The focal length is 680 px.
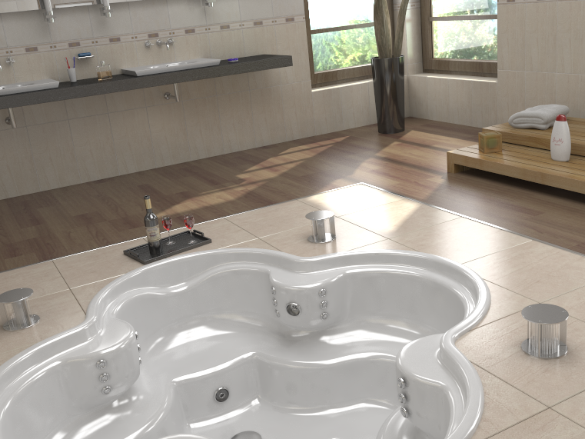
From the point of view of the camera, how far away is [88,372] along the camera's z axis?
2718mm

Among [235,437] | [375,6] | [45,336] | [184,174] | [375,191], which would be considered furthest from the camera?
[375,6]

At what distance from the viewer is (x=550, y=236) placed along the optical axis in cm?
327

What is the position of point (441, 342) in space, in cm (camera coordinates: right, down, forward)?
(52, 43, 237)

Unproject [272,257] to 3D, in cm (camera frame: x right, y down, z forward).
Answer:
(-10, 19, 339)

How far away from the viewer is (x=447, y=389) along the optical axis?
2.22 m

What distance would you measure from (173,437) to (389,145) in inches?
151

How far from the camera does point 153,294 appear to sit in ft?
11.0

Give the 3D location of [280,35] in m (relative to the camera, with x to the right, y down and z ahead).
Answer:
(-0.10, -1.57, 5.87)

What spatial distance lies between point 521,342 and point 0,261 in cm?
279

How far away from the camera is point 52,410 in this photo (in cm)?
268

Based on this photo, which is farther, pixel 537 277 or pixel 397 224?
pixel 397 224

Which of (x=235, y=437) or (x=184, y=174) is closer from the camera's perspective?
(x=235, y=437)

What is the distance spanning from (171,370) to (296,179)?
1963mm

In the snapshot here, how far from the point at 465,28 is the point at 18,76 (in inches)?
146

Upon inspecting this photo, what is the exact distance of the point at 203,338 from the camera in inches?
137

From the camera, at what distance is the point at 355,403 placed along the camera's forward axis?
10.5 ft

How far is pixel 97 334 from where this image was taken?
2.86 metres

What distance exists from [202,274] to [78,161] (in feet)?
7.47

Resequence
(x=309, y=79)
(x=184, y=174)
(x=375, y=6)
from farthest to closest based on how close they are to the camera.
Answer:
(x=309, y=79) → (x=375, y=6) → (x=184, y=174)

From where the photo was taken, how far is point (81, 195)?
4.98 m

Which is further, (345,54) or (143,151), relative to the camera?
(345,54)

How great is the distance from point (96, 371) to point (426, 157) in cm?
311
